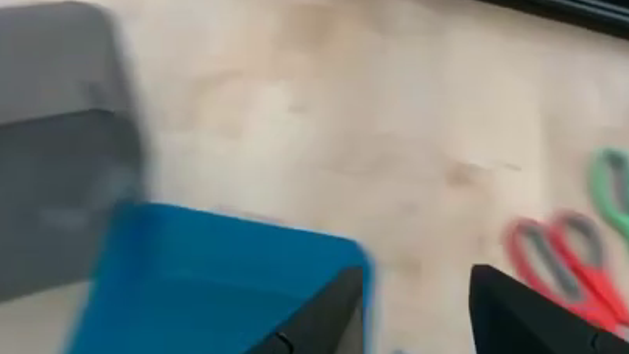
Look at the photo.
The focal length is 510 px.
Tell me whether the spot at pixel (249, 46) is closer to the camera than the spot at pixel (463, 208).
No.

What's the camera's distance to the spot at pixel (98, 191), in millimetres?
329mm.

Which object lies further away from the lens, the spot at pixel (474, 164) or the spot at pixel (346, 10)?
The spot at pixel (346, 10).

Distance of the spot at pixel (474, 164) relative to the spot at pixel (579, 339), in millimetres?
320mm.

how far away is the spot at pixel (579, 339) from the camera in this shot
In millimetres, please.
66mm.

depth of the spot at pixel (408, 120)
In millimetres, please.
389mm.

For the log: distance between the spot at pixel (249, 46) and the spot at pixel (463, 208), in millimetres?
211mm.

